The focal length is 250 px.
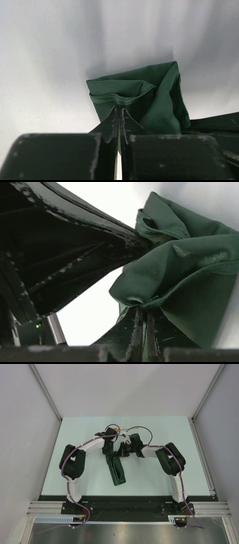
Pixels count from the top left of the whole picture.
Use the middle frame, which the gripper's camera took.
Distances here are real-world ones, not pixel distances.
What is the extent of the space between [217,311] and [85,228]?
85mm

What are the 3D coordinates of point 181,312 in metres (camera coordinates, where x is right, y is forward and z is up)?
(0.036, 0.140, -0.023)

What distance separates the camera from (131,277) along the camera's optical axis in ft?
0.410

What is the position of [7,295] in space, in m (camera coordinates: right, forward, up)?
(-0.049, 0.115, -0.010)

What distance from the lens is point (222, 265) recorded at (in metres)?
0.124

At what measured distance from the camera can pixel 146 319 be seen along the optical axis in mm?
109

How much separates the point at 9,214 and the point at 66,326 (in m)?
0.323

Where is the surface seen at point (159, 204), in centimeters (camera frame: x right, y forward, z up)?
(2.7, 16.6, 4.6)

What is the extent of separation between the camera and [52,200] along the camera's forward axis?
0.366ft

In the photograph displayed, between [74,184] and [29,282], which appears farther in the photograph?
[74,184]

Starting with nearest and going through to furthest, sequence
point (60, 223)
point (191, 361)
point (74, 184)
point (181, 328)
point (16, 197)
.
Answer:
point (191, 361)
point (16, 197)
point (60, 223)
point (181, 328)
point (74, 184)

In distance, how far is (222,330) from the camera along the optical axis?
147 millimetres

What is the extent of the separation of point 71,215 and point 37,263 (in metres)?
0.030

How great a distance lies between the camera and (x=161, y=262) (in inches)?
4.88

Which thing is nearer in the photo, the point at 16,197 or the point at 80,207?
the point at 16,197

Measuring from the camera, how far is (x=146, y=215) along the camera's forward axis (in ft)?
0.549

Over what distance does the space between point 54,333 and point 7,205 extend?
392 millimetres

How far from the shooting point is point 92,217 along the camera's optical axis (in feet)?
0.431

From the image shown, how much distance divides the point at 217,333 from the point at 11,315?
11.3cm

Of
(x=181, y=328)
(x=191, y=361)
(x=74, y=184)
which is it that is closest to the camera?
(x=191, y=361)

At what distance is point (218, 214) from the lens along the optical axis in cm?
14.4

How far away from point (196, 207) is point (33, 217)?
0.101 metres

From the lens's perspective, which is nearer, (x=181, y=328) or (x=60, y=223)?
(x=60, y=223)
